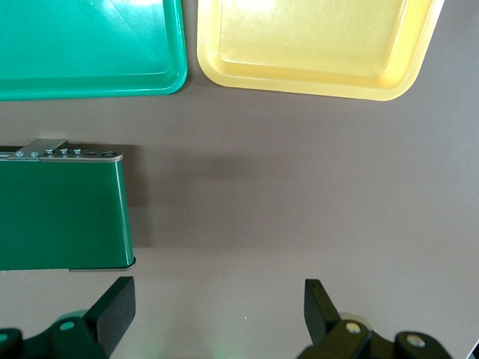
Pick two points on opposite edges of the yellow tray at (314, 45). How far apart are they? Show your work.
Actual size ≈ 26.6 cm
Edges: (197, 50), (426, 50)
Size in the image = 426 − 197 = 229 px
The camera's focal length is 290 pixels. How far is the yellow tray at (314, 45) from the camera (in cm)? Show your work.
Distance = focal length × actual size / size in the image = 290 × 26.6 / 229 = 33.7 cm
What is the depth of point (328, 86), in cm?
35.0
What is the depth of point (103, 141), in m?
0.37
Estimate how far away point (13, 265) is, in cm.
36.1
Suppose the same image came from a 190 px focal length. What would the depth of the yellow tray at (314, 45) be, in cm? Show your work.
Distance = focal length × actual size / size in the image = 190 × 26.6 / 229 = 22.1 cm
